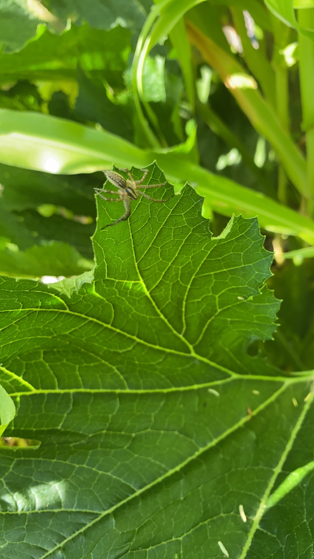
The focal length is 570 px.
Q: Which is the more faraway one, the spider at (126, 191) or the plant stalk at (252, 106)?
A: The plant stalk.
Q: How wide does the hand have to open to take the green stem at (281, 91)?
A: Approx. 0.7cm.
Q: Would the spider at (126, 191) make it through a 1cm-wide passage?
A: No.
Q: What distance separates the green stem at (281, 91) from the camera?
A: Approx. 33.4cm.
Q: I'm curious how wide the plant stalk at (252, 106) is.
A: Approx. 1.3cm.
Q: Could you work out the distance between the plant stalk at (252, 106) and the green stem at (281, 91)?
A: Approx. 2.5cm.
